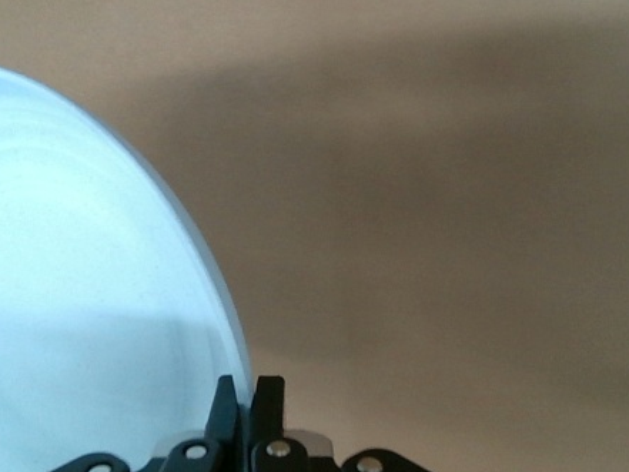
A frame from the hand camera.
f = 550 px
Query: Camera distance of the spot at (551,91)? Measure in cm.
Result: roughly 28.4 cm
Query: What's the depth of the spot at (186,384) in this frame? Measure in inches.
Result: roughly 7.5 in
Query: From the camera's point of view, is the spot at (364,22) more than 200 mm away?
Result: yes
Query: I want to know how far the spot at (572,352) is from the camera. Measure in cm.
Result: roughly 33.0 cm
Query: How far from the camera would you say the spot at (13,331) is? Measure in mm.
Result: roughly 220 mm
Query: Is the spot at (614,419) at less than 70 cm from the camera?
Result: yes
